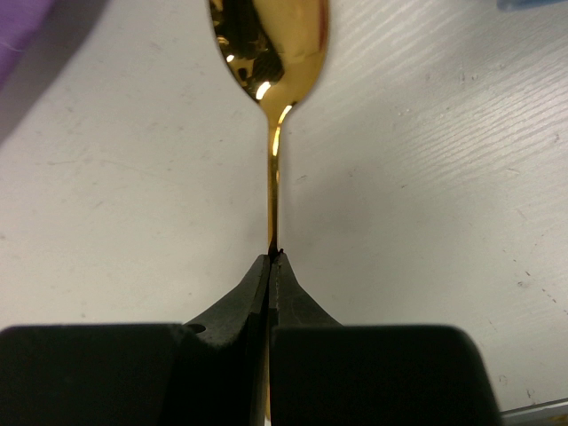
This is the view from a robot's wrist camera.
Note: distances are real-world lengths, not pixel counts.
Measure how far the point at column 168, row 275 and the point at column 248, row 71 are from each other. Tell me briefly.
Answer:
Estimated: 0.114 metres.
Give a pixel on a gold spoon, and its distance along the optical axis in meters. Not visible? Then just say skip.
Answer:
column 271, row 53, 0.123 metres
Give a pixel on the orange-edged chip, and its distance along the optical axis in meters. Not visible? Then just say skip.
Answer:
skip
